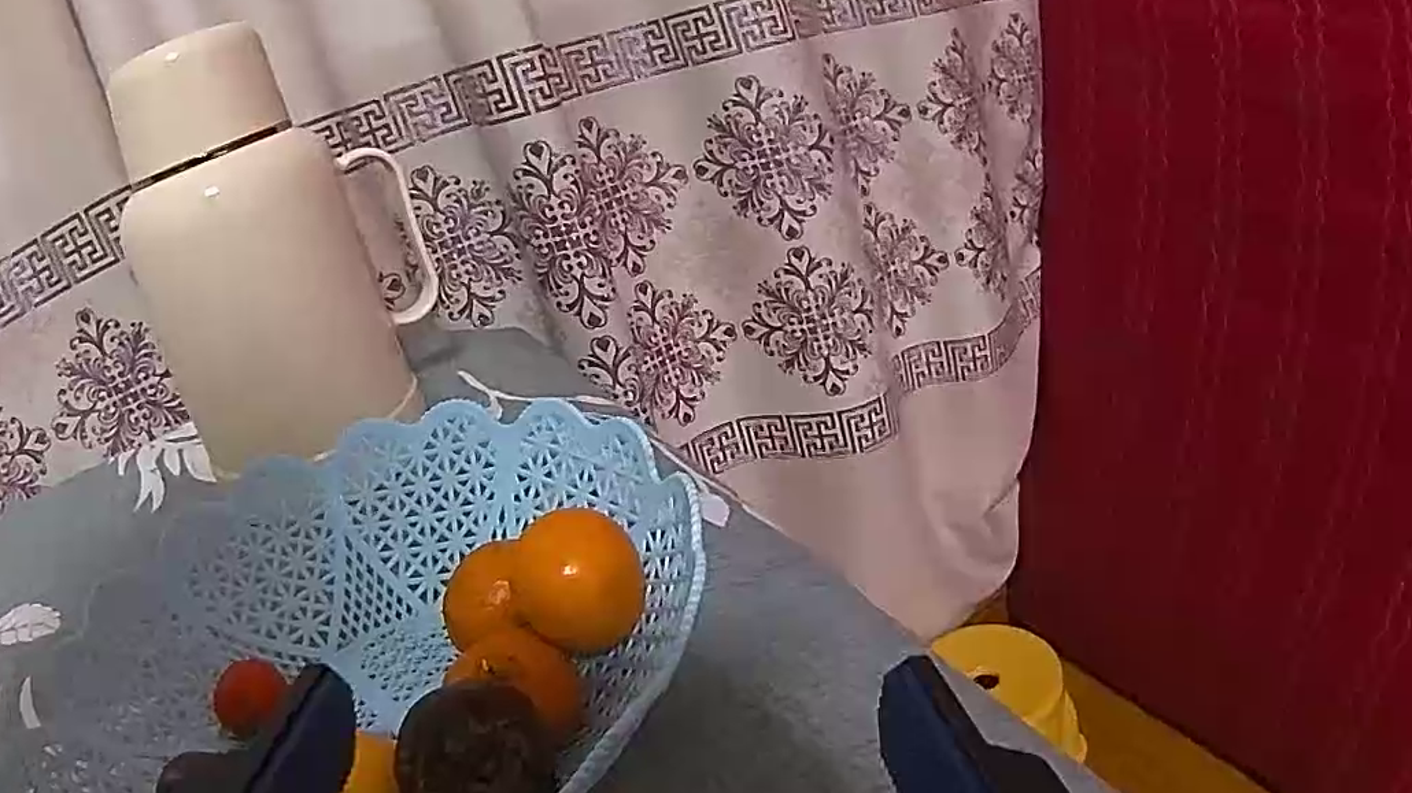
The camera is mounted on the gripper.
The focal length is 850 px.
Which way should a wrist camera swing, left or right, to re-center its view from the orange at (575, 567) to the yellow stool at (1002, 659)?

Right.

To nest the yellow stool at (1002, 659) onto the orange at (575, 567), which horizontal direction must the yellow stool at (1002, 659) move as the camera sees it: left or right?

Left.

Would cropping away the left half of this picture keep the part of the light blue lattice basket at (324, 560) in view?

No.

